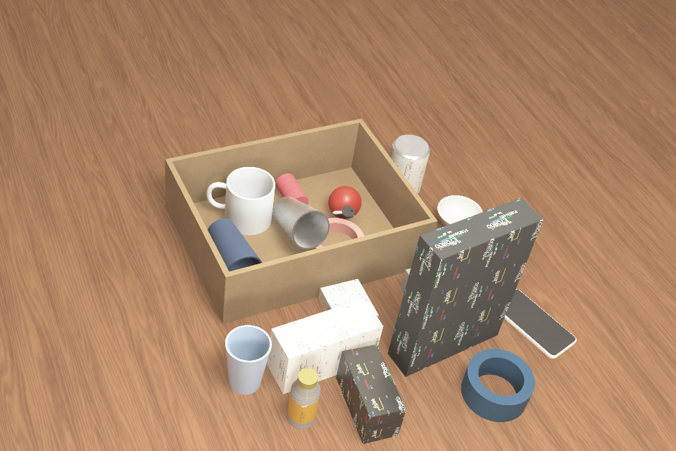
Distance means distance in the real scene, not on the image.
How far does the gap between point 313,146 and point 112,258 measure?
44.0 cm

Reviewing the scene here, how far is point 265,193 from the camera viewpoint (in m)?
1.75

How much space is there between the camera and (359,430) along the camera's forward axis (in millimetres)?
1443

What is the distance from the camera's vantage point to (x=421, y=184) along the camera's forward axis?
1856 mm

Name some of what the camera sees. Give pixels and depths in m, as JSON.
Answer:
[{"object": "mug", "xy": [246, 209], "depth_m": 1.674}, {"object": "cup", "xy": [232, 245], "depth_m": 1.603}]

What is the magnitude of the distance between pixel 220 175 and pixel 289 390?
463 mm

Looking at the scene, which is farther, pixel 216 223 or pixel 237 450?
pixel 216 223

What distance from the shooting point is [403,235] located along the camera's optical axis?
1625 mm

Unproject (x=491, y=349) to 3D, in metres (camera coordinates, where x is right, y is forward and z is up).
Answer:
(0.256, 1.544, -0.206)

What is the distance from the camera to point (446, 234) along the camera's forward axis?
1.38 meters

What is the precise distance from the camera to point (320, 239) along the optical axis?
168.3 cm

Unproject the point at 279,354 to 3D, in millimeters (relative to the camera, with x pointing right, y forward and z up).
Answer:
(-92, 1453, -203)

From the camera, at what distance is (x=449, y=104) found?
6.870 feet

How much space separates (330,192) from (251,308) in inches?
14.03

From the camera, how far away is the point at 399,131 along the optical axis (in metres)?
2.00

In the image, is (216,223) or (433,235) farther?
(216,223)

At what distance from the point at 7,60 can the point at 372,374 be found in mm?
1115

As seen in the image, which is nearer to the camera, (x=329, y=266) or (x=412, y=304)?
(x=412, y=304)
